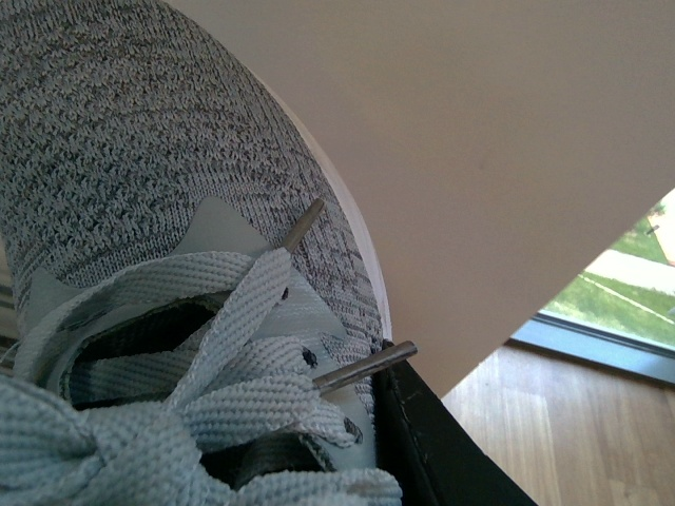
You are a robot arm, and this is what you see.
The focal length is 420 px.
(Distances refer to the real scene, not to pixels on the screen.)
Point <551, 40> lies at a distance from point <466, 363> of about 36.0 cm.
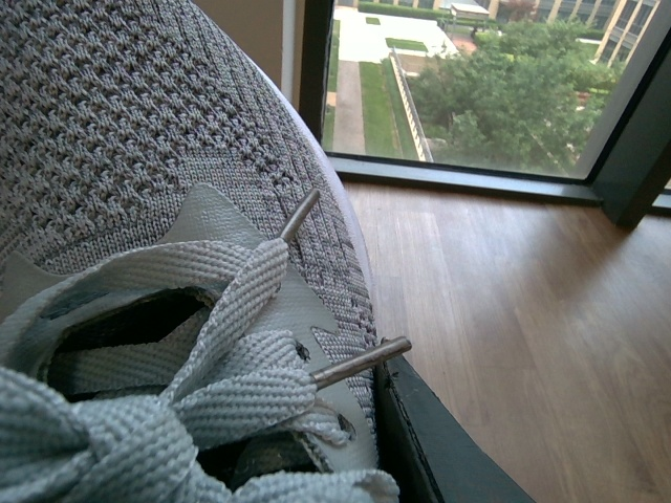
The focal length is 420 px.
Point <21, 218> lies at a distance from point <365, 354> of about 8.0 cm.
